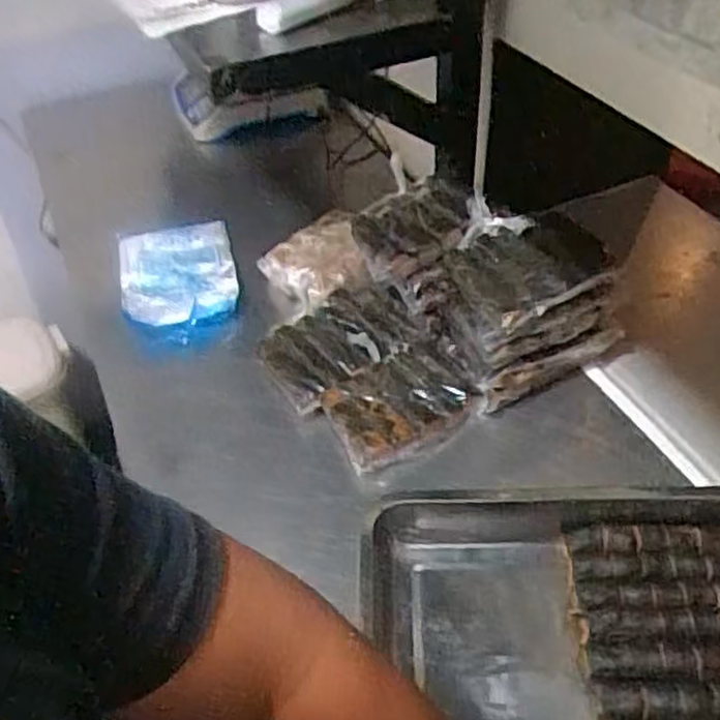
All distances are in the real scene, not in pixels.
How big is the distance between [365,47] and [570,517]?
509mm

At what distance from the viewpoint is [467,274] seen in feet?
2.420

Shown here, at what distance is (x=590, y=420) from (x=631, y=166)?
33.8cm

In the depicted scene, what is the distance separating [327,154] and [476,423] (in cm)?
57.5

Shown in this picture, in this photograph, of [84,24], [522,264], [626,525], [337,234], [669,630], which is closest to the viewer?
[669,630]

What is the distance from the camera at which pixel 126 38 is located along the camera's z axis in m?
1.221

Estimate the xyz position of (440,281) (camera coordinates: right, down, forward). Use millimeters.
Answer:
(82, -80, 779)

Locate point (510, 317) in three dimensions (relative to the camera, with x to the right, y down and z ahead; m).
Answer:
(0.137, -0.039, 0.693)

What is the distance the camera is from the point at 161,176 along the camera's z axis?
132.6 cm

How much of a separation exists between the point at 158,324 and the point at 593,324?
0.484 metres

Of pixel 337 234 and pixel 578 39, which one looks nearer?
pixel 578 39

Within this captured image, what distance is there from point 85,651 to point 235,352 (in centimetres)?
58.0

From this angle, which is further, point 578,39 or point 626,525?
point 578,39

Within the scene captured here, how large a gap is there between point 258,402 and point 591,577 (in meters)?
0.375

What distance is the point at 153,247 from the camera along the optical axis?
39.22 inches

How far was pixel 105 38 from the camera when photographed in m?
1.235

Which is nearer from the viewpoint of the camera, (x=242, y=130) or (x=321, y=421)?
(x=321, y=421)

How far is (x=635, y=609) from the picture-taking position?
600mm

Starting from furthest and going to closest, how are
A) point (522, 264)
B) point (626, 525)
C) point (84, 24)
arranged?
point (84, 24) > point (522, 264) > point (626, 525)

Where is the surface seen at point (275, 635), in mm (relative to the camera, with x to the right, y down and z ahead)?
(-39, 126, 349)

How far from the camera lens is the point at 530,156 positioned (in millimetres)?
961

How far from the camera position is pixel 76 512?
29.3 centimetres

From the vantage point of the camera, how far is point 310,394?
2.585ft
